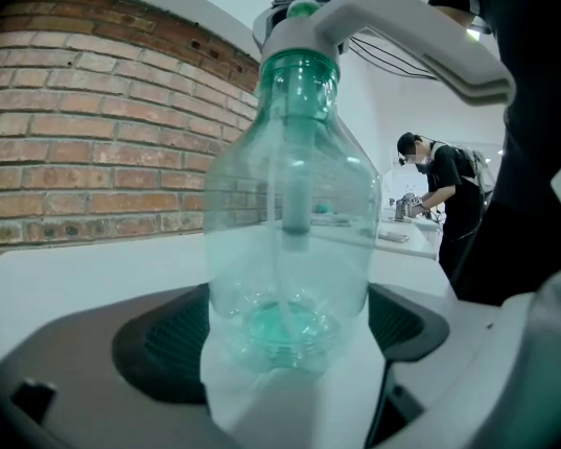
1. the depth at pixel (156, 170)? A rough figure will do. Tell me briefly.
Somewhere near 0.35 meters.
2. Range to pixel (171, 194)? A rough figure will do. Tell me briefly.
0.40 meters or so.
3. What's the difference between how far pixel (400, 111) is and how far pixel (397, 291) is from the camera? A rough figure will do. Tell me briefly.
1.86 meters farther.
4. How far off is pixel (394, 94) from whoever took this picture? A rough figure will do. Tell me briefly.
The camera is 1.73 meters from pixel (394, 94).
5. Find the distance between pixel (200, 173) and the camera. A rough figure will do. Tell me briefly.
Roughly 0.45 meters.
